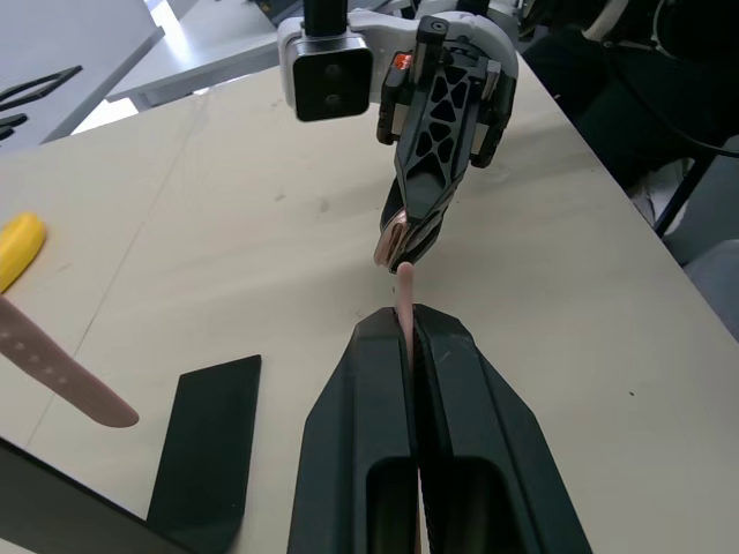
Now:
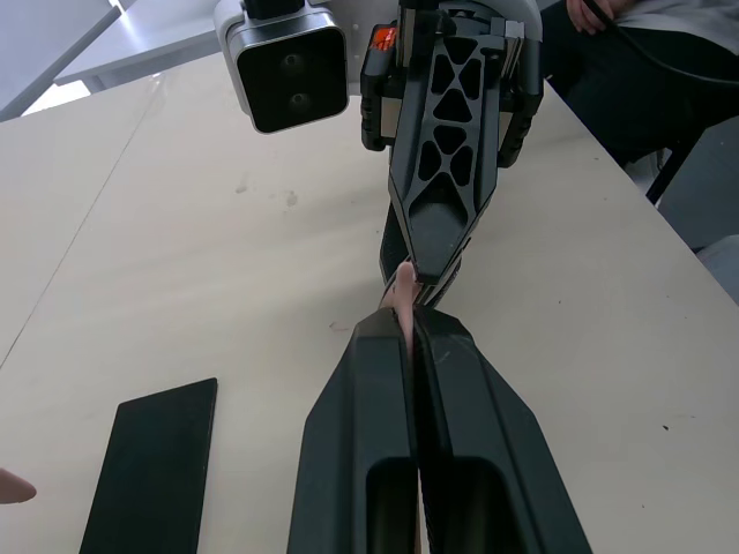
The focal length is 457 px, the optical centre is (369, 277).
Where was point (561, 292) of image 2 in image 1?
[554, 286]
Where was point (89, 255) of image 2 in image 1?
[148, 254]
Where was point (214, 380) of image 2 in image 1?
[258, 356]
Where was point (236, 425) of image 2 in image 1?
[277, 393]
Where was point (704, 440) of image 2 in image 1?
[662, 405]
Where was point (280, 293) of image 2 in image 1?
[314, 287]
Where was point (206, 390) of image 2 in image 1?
[251, 365]
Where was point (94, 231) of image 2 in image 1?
[151, 233]
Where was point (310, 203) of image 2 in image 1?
[340, 210]
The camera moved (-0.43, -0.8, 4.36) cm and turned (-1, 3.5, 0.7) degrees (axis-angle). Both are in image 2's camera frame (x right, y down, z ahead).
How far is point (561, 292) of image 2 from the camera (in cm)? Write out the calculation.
Match in image 1: (554, 286)
Lens distortion: small
Without the rotation = (554, 286) rotated by (1, -3.5, -0.7) degrees = (522, 276)
Parallax in x = 522 - 561 = -39 px
Pixels from centre = 522 - 369 = 153 px
Depth = (focal length · move right - pixels from centre · move ahead) / parallax = (457 · (-0.43) - 153 · 4.36) / (-39) = (-196.51 - 667.08) / (-39) = -863.59 / (-39) = 22.1 cm
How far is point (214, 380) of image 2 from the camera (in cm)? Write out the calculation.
Match in image 1: (258, 356)
Lens distortion: small
Without the rotation = (258, 356) rotated by (1, -3.5, -0.7) degrees = (229, 351)
Parallax in y = 351 - 380 = -29 px
Pixels from centre = 351 - 277 = 74 px
Depth = (focal length · move down - pixels from centre · move ahead) / parallax = (457 · (-0.8) - 74 · 4.36) / (-29) = (-365.6 - 322.64) / (-29) = -688.24 / (-29) = 23.7 cm
